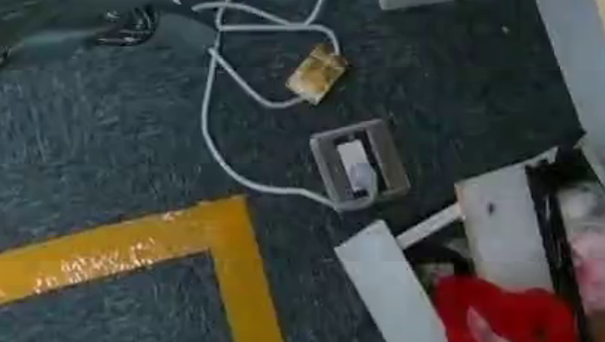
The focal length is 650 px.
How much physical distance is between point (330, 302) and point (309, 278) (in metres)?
0.04

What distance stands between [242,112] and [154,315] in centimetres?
28.6

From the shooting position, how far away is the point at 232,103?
2.831ft

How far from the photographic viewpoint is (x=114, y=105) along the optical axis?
2.756 ft

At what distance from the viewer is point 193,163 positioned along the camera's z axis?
2.764ft

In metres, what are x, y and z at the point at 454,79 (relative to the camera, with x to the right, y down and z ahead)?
(0.224, -0.133, 0.959)

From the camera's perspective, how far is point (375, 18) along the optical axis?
956mm

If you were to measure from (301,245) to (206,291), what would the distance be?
0.460ft

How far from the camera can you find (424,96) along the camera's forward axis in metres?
0.94

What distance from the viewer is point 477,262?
32.62 inches

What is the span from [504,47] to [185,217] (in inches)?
21.82

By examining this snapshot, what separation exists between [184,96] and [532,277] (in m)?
0.52

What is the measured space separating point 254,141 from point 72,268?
0.28 meters

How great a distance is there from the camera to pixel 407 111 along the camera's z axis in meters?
0.92

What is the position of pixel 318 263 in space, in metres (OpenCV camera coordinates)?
(0.022, 0.125, 0.855)

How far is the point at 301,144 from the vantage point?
0.87m

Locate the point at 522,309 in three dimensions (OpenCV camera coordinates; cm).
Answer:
(27.3, 17.3, 78.3)

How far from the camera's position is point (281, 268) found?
2.752 ft
